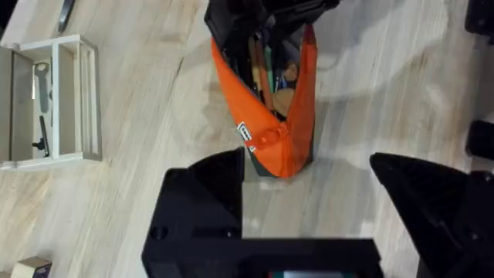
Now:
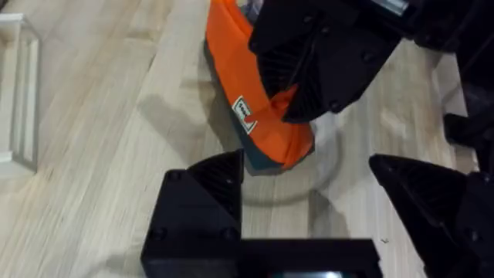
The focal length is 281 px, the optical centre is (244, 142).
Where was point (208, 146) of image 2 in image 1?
[222, 145]
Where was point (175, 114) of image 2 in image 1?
[197, 116]
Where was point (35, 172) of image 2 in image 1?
[100, 160]
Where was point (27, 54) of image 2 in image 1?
[88, 64]
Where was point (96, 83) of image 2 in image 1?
[138, 87]
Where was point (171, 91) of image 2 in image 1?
[195, 94]
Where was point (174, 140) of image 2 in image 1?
[196, 139]
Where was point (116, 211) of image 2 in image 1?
[153, 193]
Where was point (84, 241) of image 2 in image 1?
[133, 212]
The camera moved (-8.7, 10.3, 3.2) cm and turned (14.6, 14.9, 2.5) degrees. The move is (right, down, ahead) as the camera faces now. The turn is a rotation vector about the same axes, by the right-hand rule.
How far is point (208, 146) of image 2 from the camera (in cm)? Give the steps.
Same point in image 1: (222, 145)
Lens distortion: small
With the camera's turn undone = (222, 145) rotated by (-14.6, -14.9, -2.5) degrees = (144, 224)
Disparity in y = 224 - 146 = 78 px
Pixels from centre = 224 - 142 = 82 px
Depth = (focal length * move down - pixels from centre * move ahead) / disparity = (281 * 10.3 - 82 * 3.2) / 78 = (2894.3 - 262.4) / 78 = 2631.9 / 78 = 33.7 cm
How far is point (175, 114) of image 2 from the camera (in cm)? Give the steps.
Same point in image 1: (197, 116)
Lens distortion: small
With the camera's turn undone = (197, 116) rotated by (-14.6, -14.9, -2.5) degrees = (116, 193)
Disparity in y = 193 - 114 = 79 px
Pixels from centre = 193 - 142 = 51 px
Depth = (focal length * move down - pixels from centre * move ahead) / disparity = (281 * 10.3 - 51 * 3.2) / 79 = (2894.3 - 163.2) / 79 = 2731.1 / 79 = 34.6 cm
